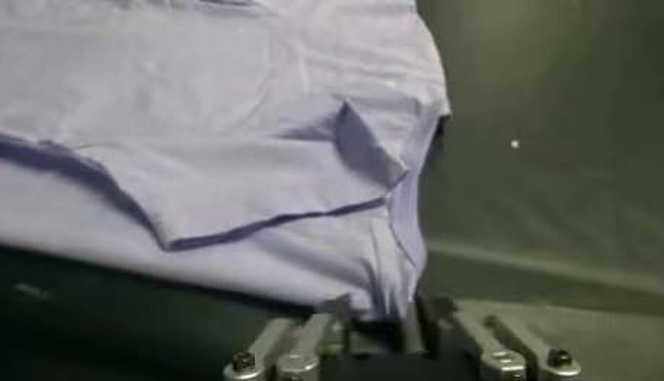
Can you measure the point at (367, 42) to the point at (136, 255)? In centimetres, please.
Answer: around 26.1 cm
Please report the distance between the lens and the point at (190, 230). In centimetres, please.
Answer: around 27.0 cm
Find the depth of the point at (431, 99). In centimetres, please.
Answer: around 35.1 cm
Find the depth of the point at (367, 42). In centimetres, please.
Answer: around 41.7 cm
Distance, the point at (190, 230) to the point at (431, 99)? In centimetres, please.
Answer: around 19.4 cm
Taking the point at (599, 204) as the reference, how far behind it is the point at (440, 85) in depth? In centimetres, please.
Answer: around 7.5 cm
